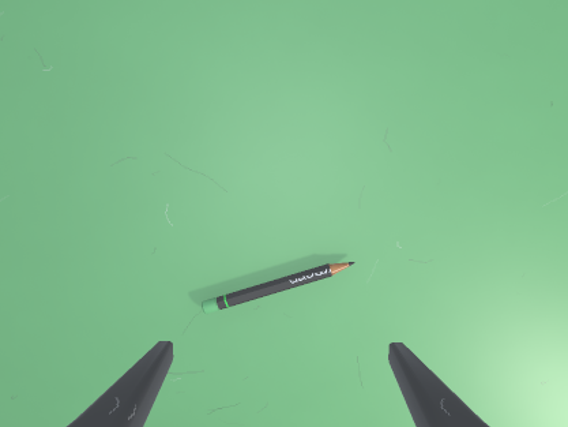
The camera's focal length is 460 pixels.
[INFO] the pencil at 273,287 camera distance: 283 millimeters
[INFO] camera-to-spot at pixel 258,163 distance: 277 millimeters
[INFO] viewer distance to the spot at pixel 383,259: 288 millimeters
